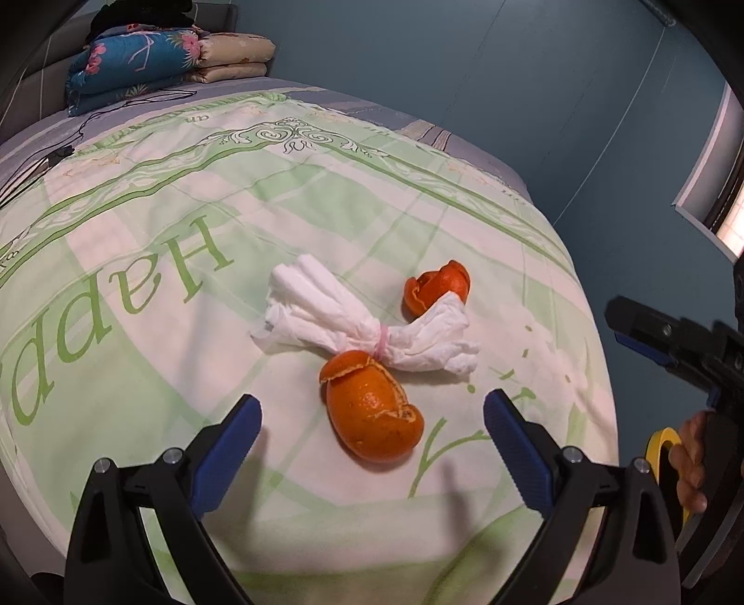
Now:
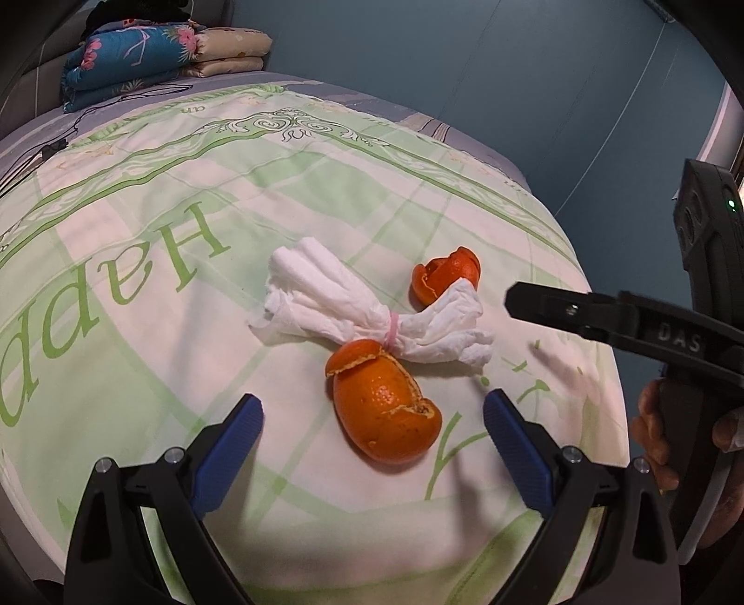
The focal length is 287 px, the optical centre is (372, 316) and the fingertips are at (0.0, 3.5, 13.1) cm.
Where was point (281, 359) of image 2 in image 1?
[279, 367]
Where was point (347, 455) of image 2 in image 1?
[337, 454]
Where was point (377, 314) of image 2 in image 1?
[367, 327]
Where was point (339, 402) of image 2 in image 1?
[331, 406]
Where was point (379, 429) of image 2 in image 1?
[365, 431]
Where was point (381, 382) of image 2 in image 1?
[367, 389]
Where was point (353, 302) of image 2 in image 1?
[345, 315]
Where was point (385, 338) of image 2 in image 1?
[375, 348]
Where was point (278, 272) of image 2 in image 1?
[277, 288]
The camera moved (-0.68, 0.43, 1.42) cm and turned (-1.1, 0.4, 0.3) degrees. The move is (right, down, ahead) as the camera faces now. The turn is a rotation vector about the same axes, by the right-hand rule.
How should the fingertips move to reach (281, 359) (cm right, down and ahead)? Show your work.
In image 1: (279, 367)
Lens distortion: small
Without the rotation = (279, 367) rotated by (1.1, -0.4, -0.3) degrees = (277, 362)
Parallax in x = 277 - 281 = -4 px, too small to triangulate
Estimated depth ~ 14.2 cm
Right of the camera ~ -4.7 cm
Down from the camera ~ 2.2 cm
From the fingertips = (right, down, depth) - fingertips = (-4.7, 2.2, 14.2) - (0.0, 3.5, 13.1) = (-4.7, -1.3, 1.1) cm
Would closing now pinch that exact spot? maybe
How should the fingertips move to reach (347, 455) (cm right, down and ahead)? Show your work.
In image 1: (337, 454)
Lens distortion: small
Without the rotation = (337, 454) rotated by (1.1, -0.4, -0.3) degrees = (336, 448)
Parallax in x = 336 - 347 = -11 px
Pixels from centre = 336 - 372 = -36 px
Depth = (focal length * move right - pixels from centre * move ahead) / parallax = (287 * (-0.68) - (-36) * 1.42) / (-11) = (-195.16 - (-51.12)) / (-11) = -144.04 / (-11) = 13.1 cm
Right of the camera ~ -1.3 cm
Down from the camera ~ 7.0 cm
From the fingertips = (right, down, depth) - fingertips = (-1.3, 7.0, 13.1) - (0.0, 3.5, 13.1) = (-1.3, 3.5, 0.0) cm
Would closing now pinch that exact spot? no
